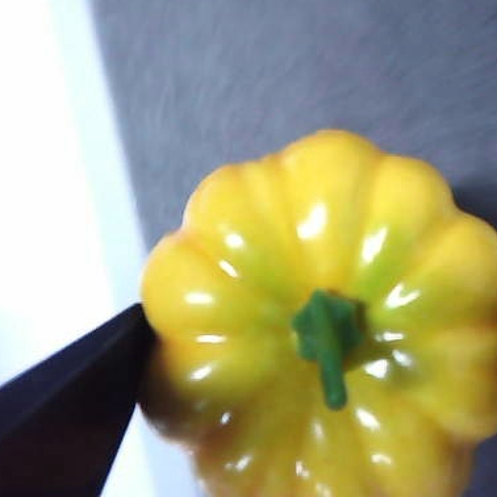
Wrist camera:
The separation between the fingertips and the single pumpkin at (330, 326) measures 2.3 cm.
